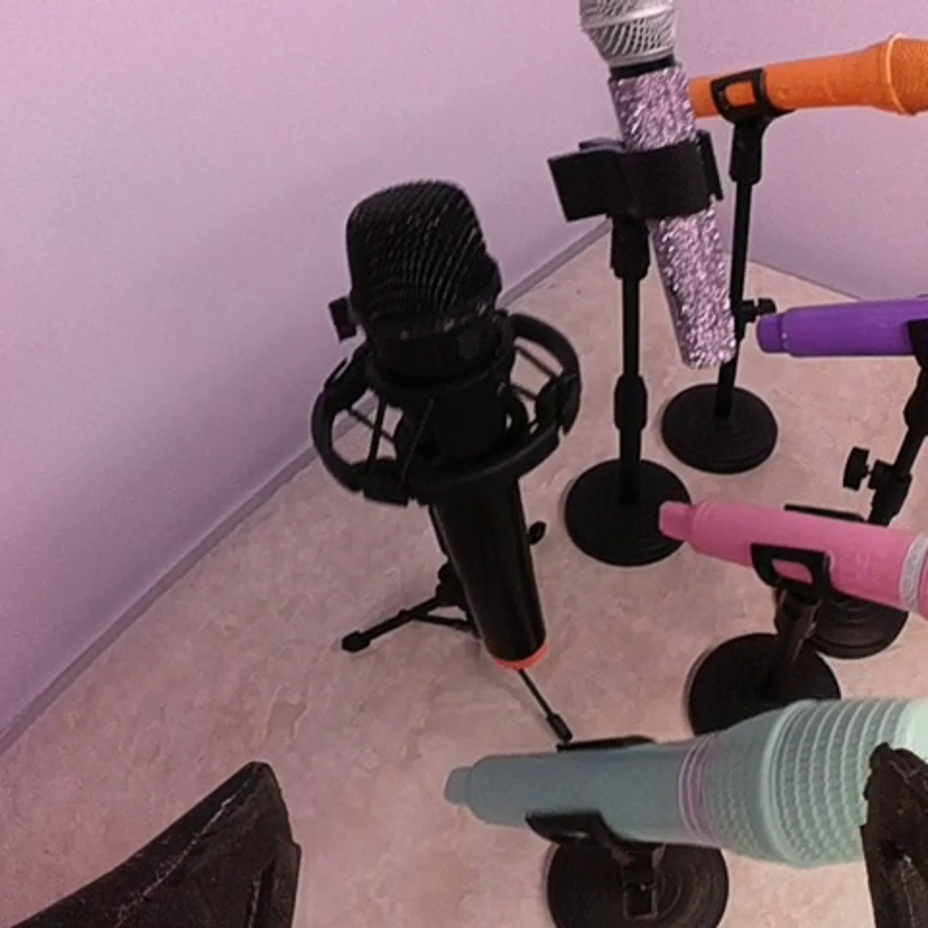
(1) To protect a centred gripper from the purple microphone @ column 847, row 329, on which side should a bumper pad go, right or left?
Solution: right
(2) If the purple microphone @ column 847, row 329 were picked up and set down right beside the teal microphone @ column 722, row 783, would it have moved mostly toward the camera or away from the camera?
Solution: toward the camera
